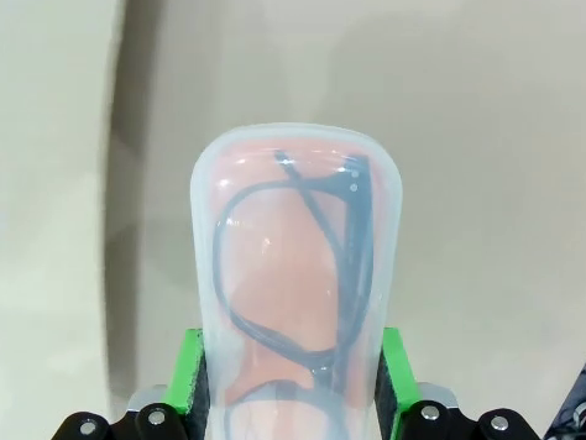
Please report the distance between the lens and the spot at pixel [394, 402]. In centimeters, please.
10.8 centimetres
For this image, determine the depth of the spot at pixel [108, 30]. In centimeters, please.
18.5 centimetres
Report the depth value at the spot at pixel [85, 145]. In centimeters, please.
19.8 centimetres
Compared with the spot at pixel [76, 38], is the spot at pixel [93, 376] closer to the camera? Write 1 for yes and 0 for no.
0
